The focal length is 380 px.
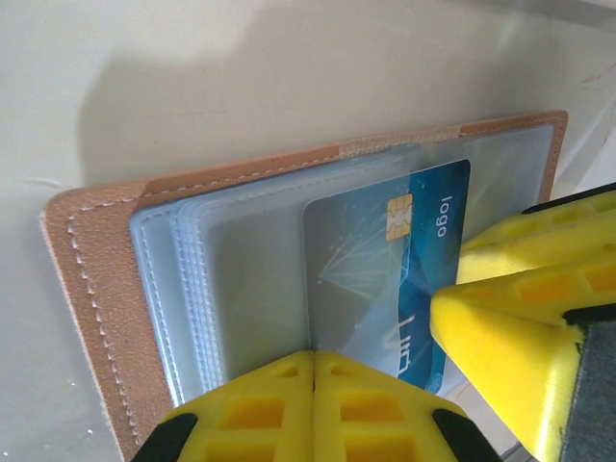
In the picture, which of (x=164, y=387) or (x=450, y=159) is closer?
(x=164, y=387)

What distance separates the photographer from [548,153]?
0.435 feet

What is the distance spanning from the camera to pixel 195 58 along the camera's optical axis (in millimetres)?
66

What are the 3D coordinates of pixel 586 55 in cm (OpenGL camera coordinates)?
(10.2, 6.4, -13.7)

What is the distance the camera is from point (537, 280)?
3.38 inches

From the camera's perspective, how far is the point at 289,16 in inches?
2.88

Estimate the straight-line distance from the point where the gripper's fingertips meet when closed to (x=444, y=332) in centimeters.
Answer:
3.5

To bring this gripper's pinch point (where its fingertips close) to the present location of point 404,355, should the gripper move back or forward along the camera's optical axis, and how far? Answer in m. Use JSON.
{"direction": "forward", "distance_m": 0.018}

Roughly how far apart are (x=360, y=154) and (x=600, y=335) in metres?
0.058

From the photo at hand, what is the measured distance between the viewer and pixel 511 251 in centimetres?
11.0

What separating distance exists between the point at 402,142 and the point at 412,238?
0.025 m

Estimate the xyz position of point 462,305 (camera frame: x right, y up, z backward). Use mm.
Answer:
(37, -18, -89)

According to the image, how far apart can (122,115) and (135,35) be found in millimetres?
13

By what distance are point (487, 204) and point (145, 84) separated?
10.2 centimetres

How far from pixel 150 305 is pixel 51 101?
38 mm

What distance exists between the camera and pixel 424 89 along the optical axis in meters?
0.099

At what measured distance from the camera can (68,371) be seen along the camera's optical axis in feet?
0.235

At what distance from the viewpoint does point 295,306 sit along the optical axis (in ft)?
0.273

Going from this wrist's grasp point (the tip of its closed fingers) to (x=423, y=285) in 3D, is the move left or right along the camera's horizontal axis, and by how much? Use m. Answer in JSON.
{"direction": "right", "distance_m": 0.031}

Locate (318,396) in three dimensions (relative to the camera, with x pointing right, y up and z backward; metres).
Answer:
(0.002, -0.031, -0.069)

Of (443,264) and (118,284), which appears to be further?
(443,264)

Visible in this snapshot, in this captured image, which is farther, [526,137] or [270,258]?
[526,137]

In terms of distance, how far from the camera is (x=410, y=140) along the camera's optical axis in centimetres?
9.8

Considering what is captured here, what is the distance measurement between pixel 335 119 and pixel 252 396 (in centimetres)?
6.1

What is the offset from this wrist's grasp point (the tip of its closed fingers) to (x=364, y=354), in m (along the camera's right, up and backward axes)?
(0.013, 0.002, -0.007)
